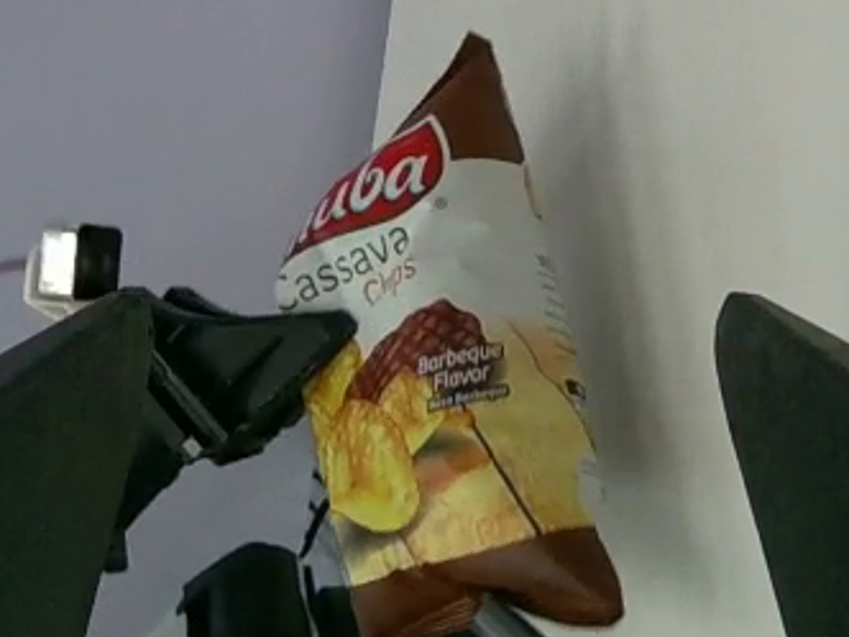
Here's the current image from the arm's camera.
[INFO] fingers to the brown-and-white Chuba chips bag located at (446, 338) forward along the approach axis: 14.9 cm
